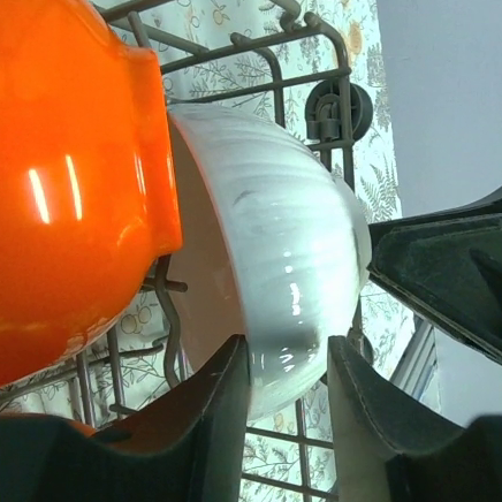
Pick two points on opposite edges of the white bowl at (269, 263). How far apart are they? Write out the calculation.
Real size ≈ 8.8 cm
Edge pixels: (269, 122), (269, 413)
Apparent size = 413 - 122 = 291 px
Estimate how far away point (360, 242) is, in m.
0.162
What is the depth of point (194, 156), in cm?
12.9
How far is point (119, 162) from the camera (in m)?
0.104
